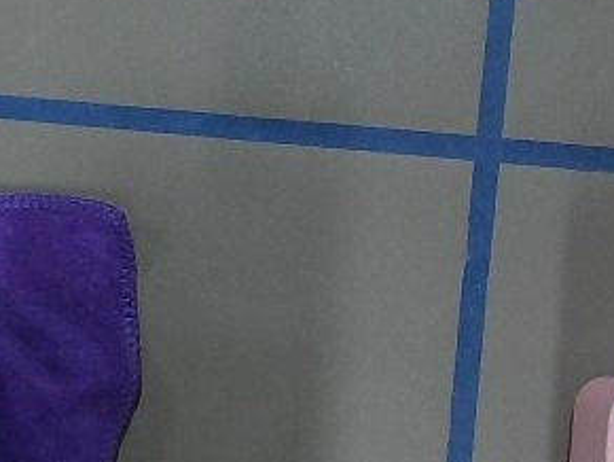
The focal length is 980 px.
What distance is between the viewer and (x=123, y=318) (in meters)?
0.395

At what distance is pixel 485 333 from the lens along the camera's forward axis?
385 millimetres

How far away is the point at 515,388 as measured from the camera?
0.382m

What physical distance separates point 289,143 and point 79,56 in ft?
0.313

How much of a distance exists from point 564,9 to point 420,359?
5.92 inches

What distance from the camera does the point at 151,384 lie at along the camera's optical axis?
0.397 metres

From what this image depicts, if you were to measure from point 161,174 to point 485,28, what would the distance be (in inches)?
5.66

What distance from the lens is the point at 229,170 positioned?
398 mm

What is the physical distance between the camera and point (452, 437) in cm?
38.3

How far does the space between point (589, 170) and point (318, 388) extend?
137 mm

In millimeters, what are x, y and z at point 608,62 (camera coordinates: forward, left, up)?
(386, -119, 67)

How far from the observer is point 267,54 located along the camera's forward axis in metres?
0.398

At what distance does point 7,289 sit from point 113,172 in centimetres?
6.3

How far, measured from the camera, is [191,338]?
39.6 centimetres

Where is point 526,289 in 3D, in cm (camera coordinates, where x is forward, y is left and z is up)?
(38.4, -8.6, -2.3)

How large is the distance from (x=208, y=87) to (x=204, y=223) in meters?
0.056

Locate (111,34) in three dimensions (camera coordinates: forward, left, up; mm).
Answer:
(405, 81, 81)

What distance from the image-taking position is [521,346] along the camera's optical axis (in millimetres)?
383
